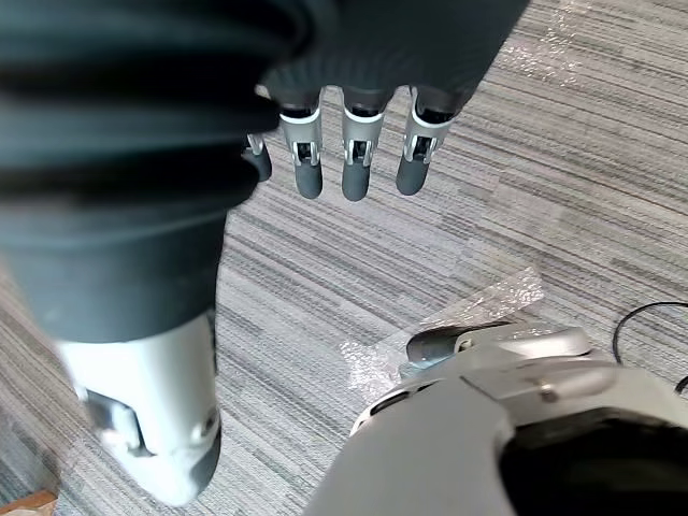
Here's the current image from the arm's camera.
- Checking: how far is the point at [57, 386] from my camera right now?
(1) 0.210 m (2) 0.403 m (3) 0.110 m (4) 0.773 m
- (4) 0.773 m
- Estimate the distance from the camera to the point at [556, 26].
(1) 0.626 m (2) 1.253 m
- (1) 0.626 m
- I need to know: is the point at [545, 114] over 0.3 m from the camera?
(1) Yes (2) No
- (1) Yes
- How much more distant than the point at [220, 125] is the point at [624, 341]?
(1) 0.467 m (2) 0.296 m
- (1) 0.467 m
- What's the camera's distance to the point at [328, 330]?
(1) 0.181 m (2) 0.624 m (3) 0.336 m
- (2) 0.624 m
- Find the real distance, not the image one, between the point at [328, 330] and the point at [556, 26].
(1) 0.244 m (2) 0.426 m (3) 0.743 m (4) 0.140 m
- (3) 0.743 m
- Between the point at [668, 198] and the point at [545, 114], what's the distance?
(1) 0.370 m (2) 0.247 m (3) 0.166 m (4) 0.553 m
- (2) 0.247 m
